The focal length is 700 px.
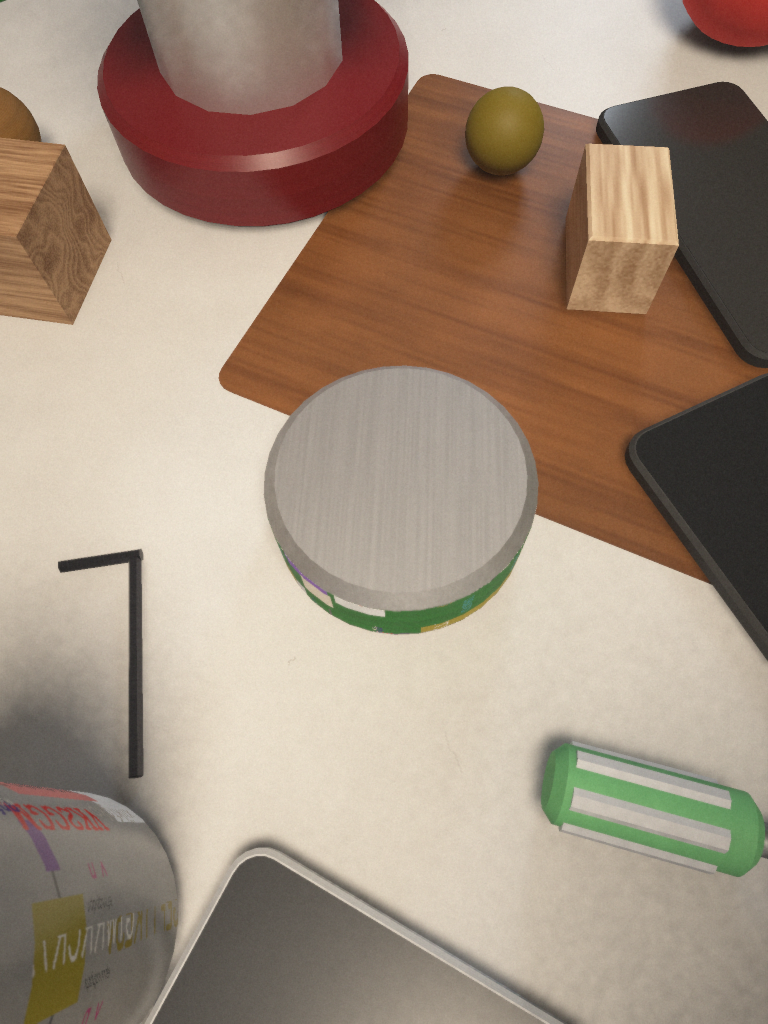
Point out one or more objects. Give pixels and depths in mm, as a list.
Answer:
- ball [504,130]: 286 mm
- can [401,498]: 209 mm

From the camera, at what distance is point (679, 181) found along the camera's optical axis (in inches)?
11.75

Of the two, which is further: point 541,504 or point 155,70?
point 155,70

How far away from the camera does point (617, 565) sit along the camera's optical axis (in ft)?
0.77

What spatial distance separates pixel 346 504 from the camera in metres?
0.21

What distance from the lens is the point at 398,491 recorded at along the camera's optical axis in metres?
0.21

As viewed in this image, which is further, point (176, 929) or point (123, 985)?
point (176, 929)

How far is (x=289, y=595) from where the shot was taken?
0.23 meters

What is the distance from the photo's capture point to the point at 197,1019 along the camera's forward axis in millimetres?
178

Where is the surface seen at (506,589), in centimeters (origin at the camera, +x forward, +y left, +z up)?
(23.3, -4.1, -2.6)

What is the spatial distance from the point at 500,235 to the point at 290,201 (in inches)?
3.54

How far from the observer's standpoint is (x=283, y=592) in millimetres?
234

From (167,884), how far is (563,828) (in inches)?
4.24

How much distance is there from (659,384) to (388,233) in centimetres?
13.0

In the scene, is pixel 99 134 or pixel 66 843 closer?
pixel 66 843

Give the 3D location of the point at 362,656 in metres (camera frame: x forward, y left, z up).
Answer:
(0.225, 0.007, -0.047)

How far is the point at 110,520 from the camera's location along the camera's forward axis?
0.25 metres

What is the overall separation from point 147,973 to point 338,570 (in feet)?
0.36
